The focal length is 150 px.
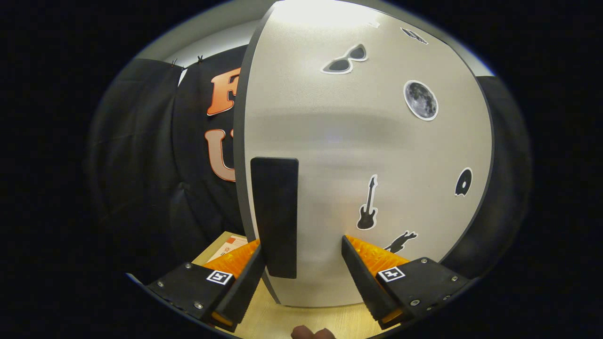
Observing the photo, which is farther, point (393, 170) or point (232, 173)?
point (232, 173)

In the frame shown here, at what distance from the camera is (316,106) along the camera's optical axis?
11.9 centimetres

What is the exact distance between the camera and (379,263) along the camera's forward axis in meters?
0.086

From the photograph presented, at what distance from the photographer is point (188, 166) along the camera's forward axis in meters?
0.696

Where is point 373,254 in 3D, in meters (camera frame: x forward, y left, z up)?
(0.101, -0.055, -0.074)

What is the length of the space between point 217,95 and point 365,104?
0.835m

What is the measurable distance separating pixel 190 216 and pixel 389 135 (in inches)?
41.00

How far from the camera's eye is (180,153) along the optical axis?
0.661 metres

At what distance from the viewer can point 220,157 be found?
2.256 feet

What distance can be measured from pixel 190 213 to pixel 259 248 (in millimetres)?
915

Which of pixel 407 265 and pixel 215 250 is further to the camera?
pixel 215 250

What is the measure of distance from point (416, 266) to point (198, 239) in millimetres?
1104

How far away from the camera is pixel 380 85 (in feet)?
0.356

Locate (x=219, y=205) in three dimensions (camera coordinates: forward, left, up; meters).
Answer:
(0.758, 0.484, -0.192)

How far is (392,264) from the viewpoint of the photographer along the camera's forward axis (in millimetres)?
80

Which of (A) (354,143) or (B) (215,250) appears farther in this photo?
(B) (215,250)

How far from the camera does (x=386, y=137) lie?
0.120 metres

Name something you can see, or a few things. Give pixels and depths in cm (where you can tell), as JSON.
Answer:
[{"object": "wooden floor", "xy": [301, 320]}, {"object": "moon", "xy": [420, 100]}, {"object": "guitar", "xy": [367, 208], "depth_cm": 13.6}, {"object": "dark handle", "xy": [275, 216]}, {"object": "shoe cabinet door", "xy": [358, 155], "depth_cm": 12.6}]
